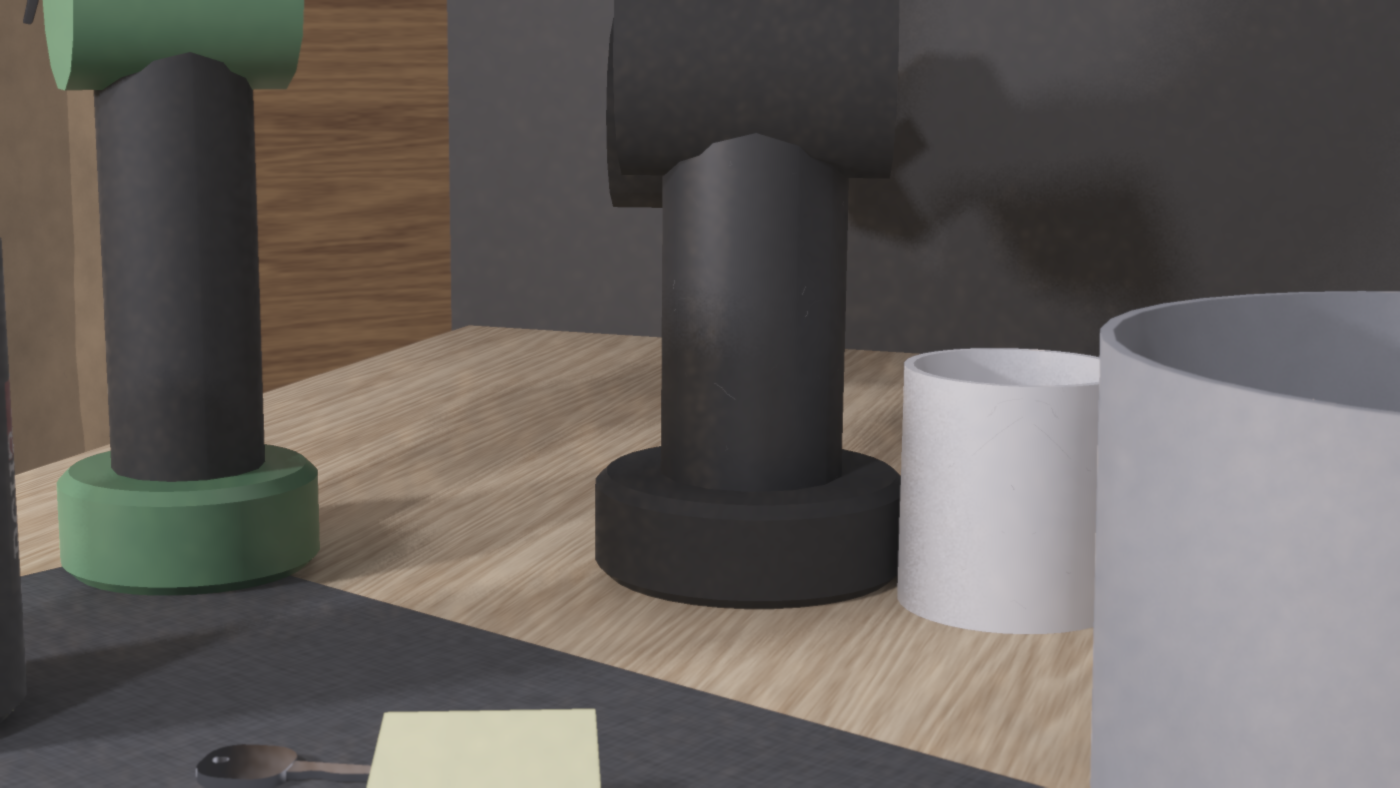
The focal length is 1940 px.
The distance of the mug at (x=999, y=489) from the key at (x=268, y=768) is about 24.3 cm.
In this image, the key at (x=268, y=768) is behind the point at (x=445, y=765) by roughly 7.1 cm.
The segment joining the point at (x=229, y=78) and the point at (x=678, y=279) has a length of 16.0 cm.
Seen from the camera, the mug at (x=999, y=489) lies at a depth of 60.5 cm.
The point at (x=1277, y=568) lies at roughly 38.7 cm from the camera.
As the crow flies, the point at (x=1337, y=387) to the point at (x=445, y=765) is 27.5 cm.
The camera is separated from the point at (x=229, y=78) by 63.2 cm.
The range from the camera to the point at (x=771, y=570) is 62.9 cm.
